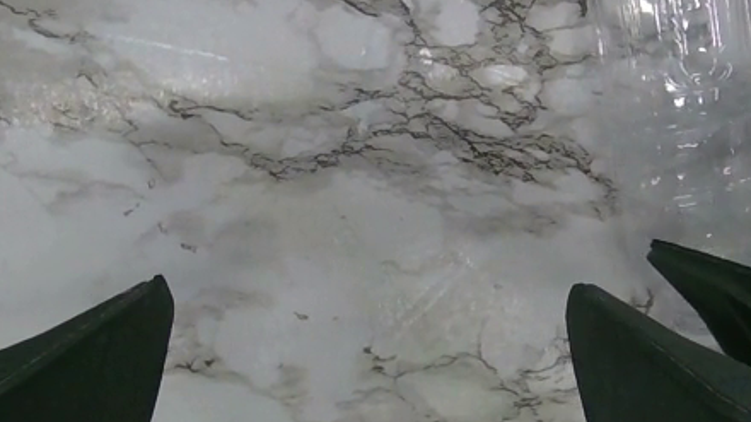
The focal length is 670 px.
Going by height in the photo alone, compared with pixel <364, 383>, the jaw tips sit higher.
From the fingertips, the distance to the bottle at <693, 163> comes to 24.3cm.
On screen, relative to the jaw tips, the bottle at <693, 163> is higher.
